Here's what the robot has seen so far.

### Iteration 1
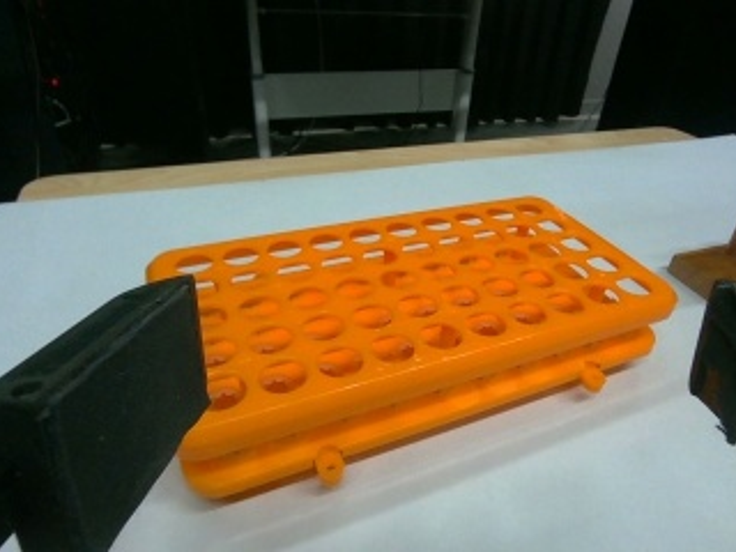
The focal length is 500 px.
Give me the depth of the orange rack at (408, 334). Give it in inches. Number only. 8.4
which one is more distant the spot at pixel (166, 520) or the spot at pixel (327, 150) spot at pixel (327, 150)

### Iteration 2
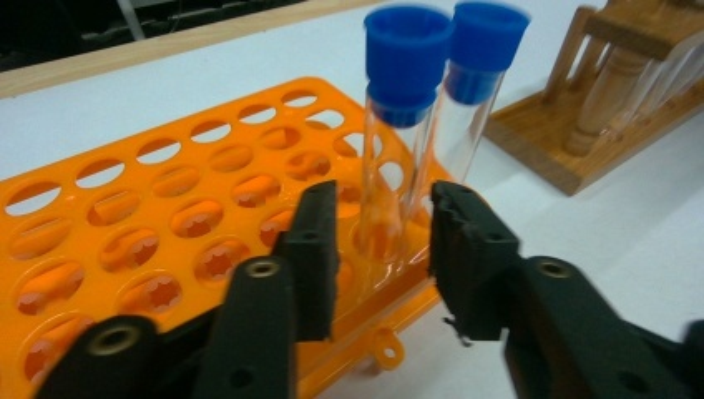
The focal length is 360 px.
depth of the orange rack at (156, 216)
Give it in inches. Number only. 4.9
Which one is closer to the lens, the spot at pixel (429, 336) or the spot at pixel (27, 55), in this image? spot at pixel (429, 336)
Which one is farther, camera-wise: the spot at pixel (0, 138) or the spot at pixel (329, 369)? spot at pixel (0, 138)

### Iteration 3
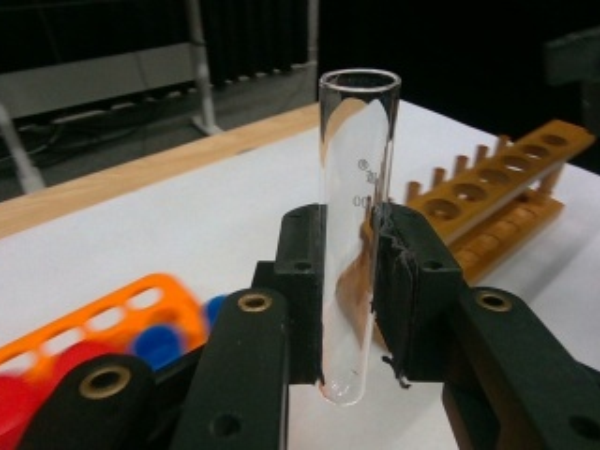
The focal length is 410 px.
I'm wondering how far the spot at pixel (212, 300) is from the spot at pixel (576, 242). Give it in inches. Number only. 13.3
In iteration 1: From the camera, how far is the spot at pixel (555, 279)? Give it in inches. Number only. 9.8
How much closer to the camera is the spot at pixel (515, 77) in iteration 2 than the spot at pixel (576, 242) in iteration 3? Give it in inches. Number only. 2.5
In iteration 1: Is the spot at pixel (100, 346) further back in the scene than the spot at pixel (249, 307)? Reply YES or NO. NO.
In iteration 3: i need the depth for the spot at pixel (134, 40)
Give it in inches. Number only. 72.5
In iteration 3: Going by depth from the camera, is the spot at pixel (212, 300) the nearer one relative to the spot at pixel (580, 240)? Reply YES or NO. YES.
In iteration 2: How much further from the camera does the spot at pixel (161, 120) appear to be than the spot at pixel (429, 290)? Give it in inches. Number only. 4.1
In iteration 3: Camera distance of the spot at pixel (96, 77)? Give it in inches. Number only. 62.2
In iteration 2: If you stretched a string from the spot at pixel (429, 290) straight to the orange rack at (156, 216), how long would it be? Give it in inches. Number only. 4.1
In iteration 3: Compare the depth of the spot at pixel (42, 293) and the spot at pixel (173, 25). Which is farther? spot at pixel (173, 25)
